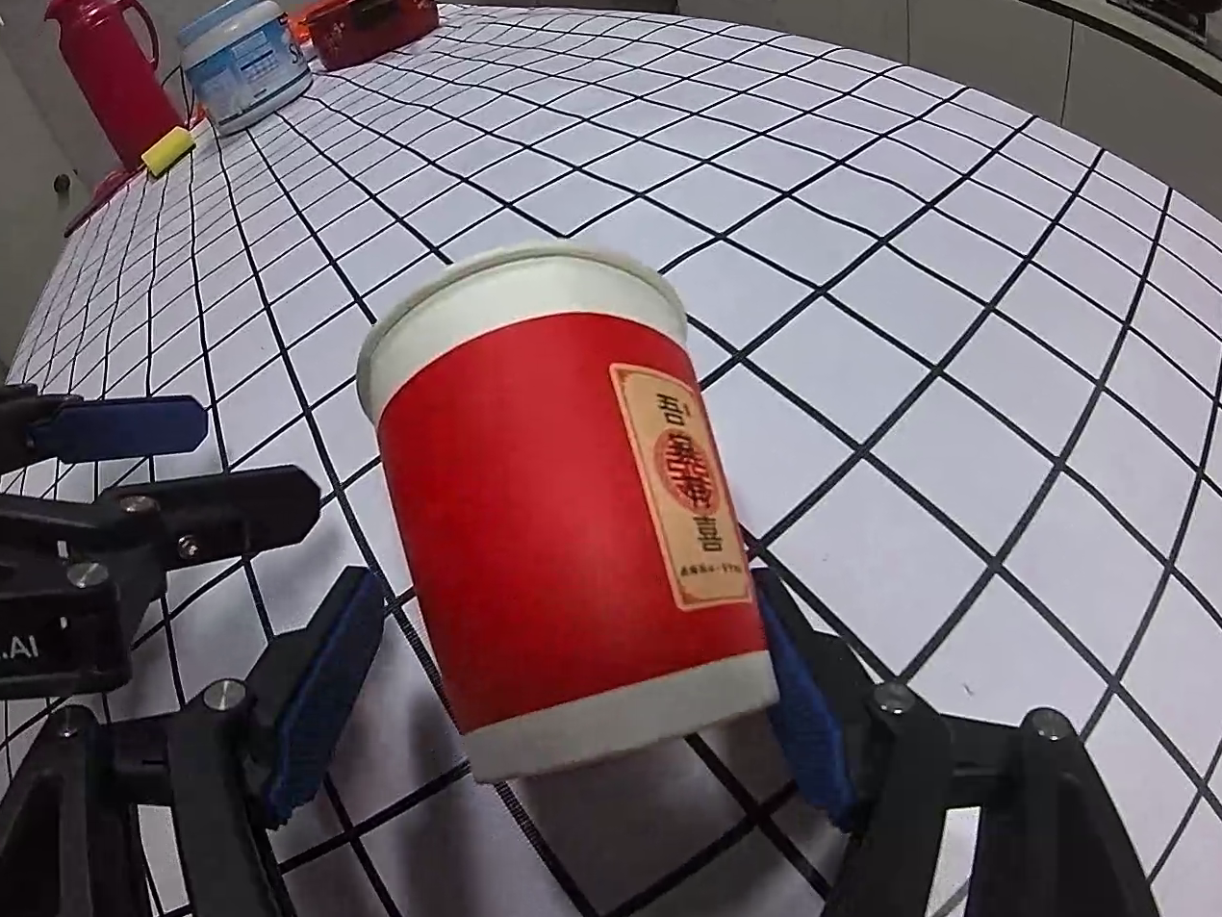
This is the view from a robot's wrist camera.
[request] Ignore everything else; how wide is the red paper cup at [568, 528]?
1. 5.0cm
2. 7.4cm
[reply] 1. 5.0cm
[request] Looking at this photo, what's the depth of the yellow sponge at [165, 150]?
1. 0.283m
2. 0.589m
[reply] 2. 0.589m
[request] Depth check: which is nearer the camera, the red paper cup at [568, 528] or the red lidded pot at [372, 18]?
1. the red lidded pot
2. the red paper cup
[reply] 2. the red paper cup
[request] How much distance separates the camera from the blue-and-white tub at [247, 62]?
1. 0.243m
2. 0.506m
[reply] 2. 0.506m
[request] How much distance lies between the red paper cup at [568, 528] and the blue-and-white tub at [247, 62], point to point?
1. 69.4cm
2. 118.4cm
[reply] 1. 69.4cm
